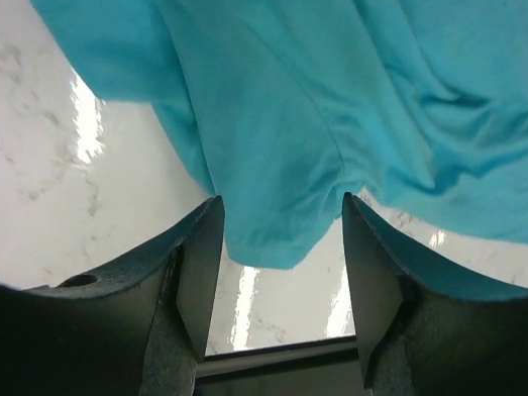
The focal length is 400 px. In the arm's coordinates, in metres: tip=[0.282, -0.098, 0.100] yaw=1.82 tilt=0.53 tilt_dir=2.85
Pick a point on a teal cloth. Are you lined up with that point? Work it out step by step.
Teal cloth: pixel (316, 55)
Spot straight below the gripper: (246, 141)
Offset right in the picture ≈ 0.035 m
Offset up in the picture ≈ 0.043 m
Picture right, in the arm's axes = (cos(yaw), sin(yaw)) = (cos(1.82), sin(1.82)) = (-0.247, 0.969)
Picture up, in the arm's axes = (-sin(yaw), cos(yaw)) = (-0.969, -0.247)
Move = offset right * picture right + offset up * picture up = 0.035 * (-0.247, 0.969) + 0.043 * (-0.969, -0.247) = (-0.050, 0.023) m
New position = tip + move = (0.282, -0.098) + (-0.050, 0.023) = (0.232, -0.075) m
Distance to move = sqrt((-0.050)^2 + 0.023^2) = 0.055 m
Lined up (within 0.02 m)? 0.055 >= 0.02, so no
